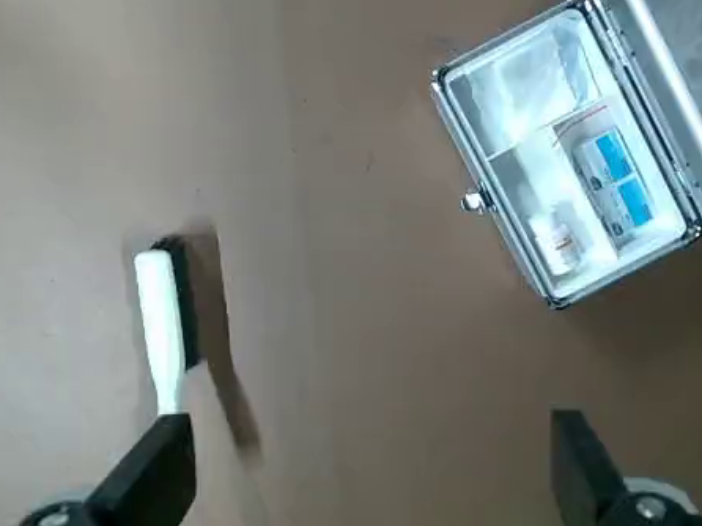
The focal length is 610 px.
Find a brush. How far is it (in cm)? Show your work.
Pixel: (161, 312)
Opposite edges: (145, 329), (193, 322)
Span in the image = sqrt((193 - 145)^2 + (329 - 322)^2) = 49 px
Actual span ≈ 5.5 cm
Distance from the camera = focal length * actual span / span in the image = 610 * 5.5 / 49 = 68.5 cm
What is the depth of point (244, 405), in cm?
69.3
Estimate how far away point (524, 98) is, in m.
0.569
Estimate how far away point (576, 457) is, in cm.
11.4
